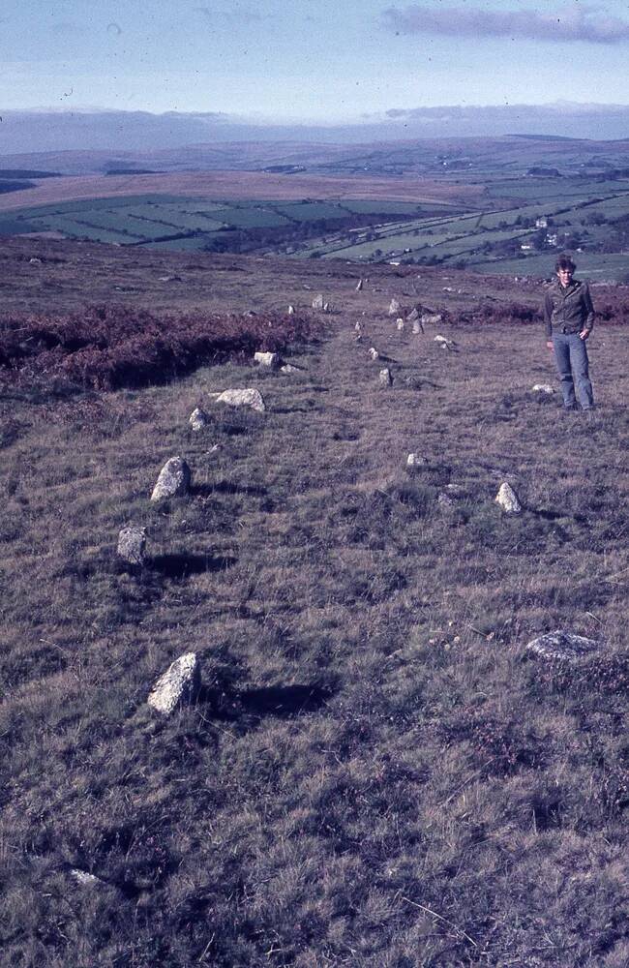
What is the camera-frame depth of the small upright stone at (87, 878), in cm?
415.2
